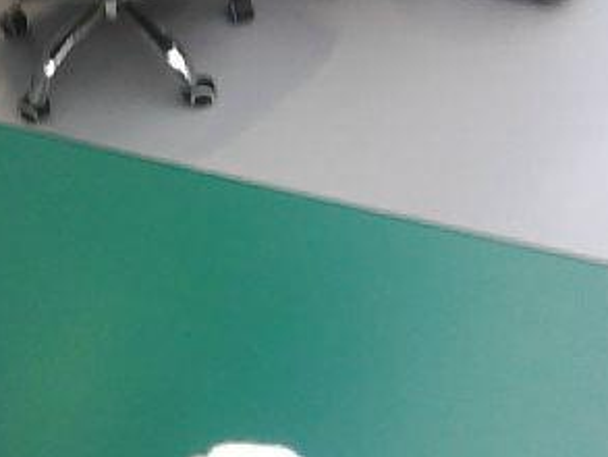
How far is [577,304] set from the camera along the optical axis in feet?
1.94

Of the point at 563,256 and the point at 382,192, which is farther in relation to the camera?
the point at 382,192

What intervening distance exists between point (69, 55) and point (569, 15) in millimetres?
1030

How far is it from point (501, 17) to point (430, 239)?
160.3cm

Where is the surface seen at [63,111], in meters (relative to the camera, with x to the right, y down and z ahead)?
(-0.495, -0.242, 2.087)

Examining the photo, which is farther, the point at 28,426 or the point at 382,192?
the point at 382,192

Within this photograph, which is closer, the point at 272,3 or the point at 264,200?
the point at 264,200

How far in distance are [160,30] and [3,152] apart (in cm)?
139.5

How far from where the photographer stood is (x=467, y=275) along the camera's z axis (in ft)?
2.00

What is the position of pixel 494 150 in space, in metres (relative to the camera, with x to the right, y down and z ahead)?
(0.341, -0.139, 1.901)

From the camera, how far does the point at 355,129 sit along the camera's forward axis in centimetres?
197.4

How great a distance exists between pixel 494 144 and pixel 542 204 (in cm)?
16.5

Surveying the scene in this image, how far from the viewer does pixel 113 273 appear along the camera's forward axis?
0.64 m

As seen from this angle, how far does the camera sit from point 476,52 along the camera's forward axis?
208.0cm

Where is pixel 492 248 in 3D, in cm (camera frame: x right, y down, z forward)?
(11.1, 1.2, 62.3)

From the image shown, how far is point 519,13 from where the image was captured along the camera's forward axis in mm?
2148

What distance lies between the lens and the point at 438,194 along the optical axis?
1842 millimetres

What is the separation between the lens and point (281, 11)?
7.330 feet

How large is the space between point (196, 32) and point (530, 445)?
5.905ft

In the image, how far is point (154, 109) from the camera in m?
2.07

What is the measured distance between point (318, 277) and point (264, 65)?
5.072 ft
